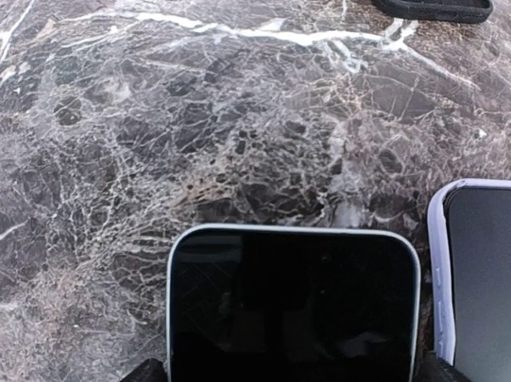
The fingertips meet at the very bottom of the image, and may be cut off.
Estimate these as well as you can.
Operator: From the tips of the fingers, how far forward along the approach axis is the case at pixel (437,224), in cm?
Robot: Close to 3.4 centimetres.
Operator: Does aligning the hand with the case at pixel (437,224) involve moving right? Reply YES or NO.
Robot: YES
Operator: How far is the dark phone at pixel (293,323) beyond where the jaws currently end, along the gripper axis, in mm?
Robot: I'd say 6 millimetres.
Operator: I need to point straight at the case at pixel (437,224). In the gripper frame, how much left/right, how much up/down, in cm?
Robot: It's 5.1 centimetres to the right and 3.8 centimetres up in the gripper's frame.
